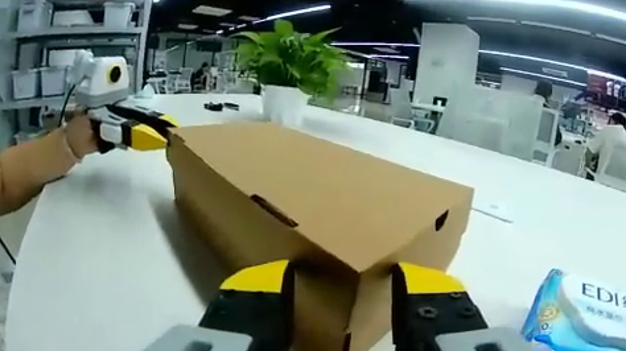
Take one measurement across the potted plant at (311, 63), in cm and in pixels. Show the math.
Actual size ≈ 27.8 cm
Endpoints: (257, 82), (344, 53)
Size in pixels = sqrt((344 - 257)^2 + (82 - 53)^2) = 92 px
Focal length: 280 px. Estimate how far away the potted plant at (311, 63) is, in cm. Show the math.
Depth = focal length * actual size / size in pixels = 280 * 27.8 / 92 = 84.6 cm
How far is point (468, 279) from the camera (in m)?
0.220
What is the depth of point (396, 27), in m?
5.000
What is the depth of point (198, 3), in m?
4.698
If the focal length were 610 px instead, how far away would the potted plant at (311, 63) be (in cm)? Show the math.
Depth = focal length * actual size / size in pixels = 610 * 27.8 / 92 = 184.3 cm
